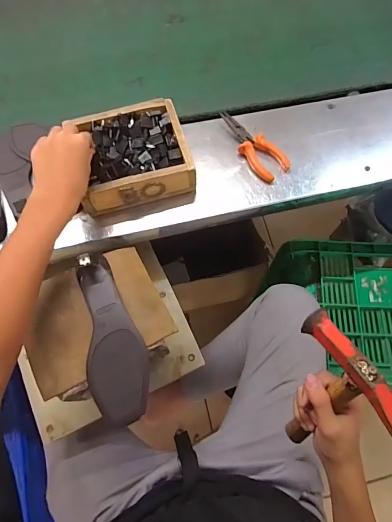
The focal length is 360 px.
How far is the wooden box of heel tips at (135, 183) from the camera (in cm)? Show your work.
Edge pixels: (83, 200), (195, 172)
Actual size across the line of sight ≈ 18.9 cm
Size in the image = √((195 - 83)² + (200 - 172)²) = 115 px
Depth = focal length × actual size / size in the image = 360 × 18.9 / 115 = 59.2 cm
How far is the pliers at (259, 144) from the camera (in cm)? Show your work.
Edge pixels: (225, 112), (285, 171)
Actual size across the line of sight ≈ 14.8 cm
Size in the image = √((285 - 225)² + (171 - 112)²) = 84 px
Depth = focal length × actual size / size in the image = 360 × 14.8 / 84 = 63.4 cm
